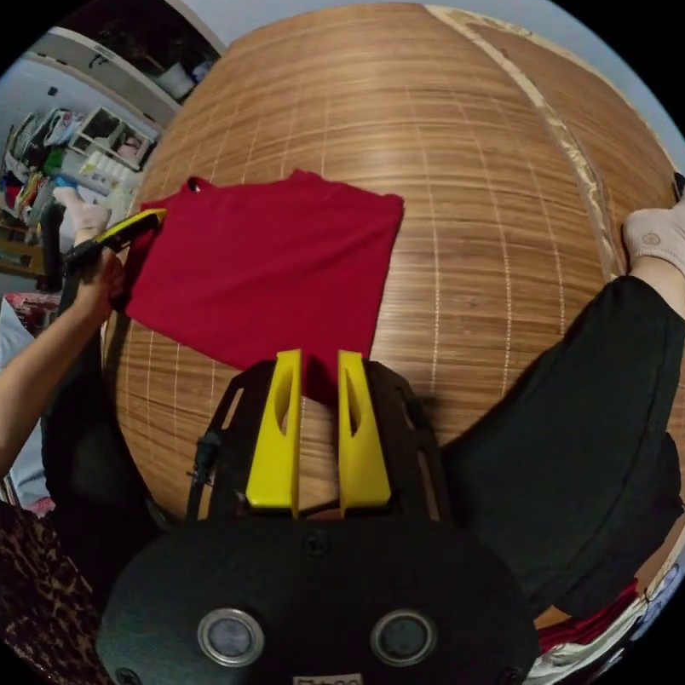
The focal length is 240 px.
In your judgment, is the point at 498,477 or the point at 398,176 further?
the point at 398,176

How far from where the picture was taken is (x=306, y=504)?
193 millimetres

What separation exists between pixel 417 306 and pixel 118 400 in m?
0.443

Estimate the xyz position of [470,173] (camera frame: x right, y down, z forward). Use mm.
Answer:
(128, -167, 183)

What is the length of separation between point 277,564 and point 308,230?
0.232 meters

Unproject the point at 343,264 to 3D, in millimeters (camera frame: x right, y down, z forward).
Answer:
(2, -67, 198)

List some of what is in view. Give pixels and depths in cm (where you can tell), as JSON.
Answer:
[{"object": "bamboo mat", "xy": [465, 163]}, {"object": "red short sleeve", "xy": [261, 263], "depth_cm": 21.8}]

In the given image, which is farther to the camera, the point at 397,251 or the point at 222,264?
the point at 222,264

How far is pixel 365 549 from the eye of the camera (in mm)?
40

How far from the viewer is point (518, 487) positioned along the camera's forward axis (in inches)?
6.02

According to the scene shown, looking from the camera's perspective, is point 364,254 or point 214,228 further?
point 214,228

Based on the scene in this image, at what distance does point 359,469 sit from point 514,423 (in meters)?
0.173

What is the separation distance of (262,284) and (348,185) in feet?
0.419

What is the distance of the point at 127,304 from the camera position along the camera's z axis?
265mm

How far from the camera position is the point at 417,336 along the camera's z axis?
18.7 cm

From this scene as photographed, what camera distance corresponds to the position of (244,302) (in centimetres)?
21.9

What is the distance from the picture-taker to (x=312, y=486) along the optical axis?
19.4 centimetres

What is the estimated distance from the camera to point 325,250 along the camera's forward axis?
0.204 metres
